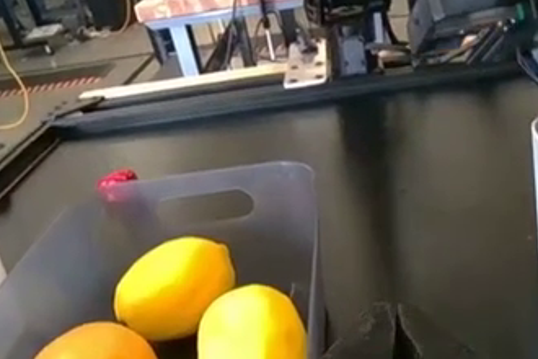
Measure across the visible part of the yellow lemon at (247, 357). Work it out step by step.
Actual size: about 4.7 cm
Opposite edges: (198, 357), (305, 357)
Apparent size = 305 - 198 = 107 px
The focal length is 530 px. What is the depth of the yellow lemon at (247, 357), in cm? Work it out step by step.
Distance = focal length * actual size / apparent size = 530 * 4.7 / 107 = 23.3 cm
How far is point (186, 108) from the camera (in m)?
0.610
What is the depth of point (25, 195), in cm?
50.0
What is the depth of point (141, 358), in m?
0.224
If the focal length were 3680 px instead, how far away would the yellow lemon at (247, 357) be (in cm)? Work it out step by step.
Distance = focal length * actual size / apparent size = 3680 * 4.7 / 107 = 161.6 cm
